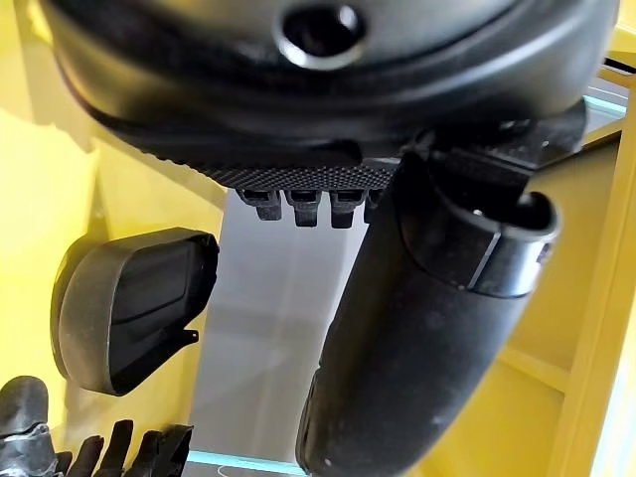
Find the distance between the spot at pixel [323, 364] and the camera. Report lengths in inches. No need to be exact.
3 inches

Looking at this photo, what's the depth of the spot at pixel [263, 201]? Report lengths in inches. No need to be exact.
5 inches

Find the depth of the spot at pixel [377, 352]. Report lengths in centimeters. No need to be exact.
7 centimeters

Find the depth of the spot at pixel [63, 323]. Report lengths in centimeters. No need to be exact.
23 centimeters

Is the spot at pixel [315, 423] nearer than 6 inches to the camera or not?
Yep

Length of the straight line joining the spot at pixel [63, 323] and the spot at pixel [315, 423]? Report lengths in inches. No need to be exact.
10 inches

